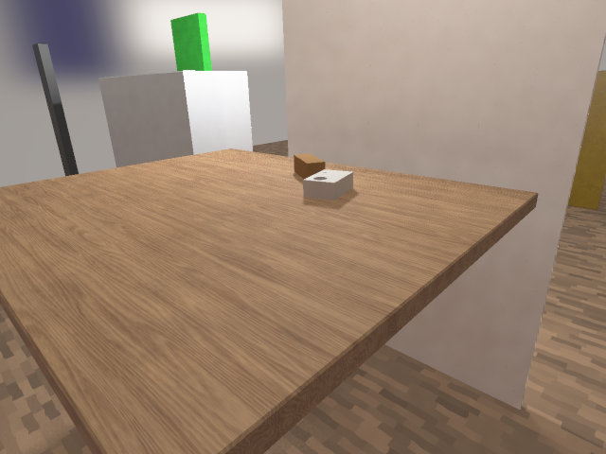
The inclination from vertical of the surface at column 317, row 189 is 0 deg.
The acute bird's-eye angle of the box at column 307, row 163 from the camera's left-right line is 74 deg.
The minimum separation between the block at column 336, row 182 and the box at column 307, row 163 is 34 millimeters.
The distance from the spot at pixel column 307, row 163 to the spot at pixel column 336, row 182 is 142 millimeters.
